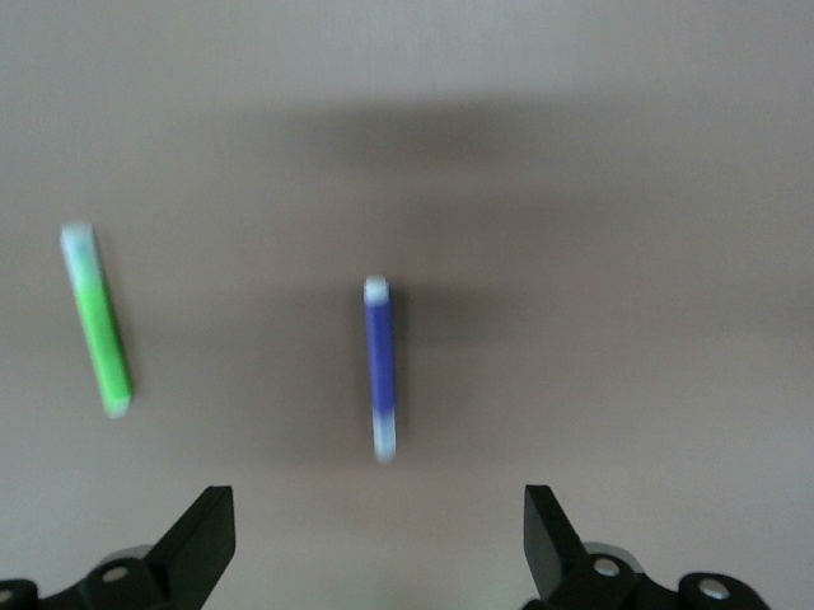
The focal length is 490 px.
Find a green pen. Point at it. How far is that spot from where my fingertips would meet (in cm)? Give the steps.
Where the fingertips would meet: at (380, 496), depth ≈ 16.4 cm
Green pen: at (80, 253), depth ≈ 29.5 cm
Ahead = object depth - fingertip depth = 29.5 - 16.4 = 13.1 cm
Right of the fingertips ≈ -18.9 cm
Down from the fingertips ≈ -9.7 cm
Total distance = sqrt(ahead^2 + right^2 + down^2) = sqrt(13.1^2 + (-18.9)^2 + (-9.7)^2) = 25.0 cm
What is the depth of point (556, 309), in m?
0.302
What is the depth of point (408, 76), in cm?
24.5
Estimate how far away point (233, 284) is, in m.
0.305
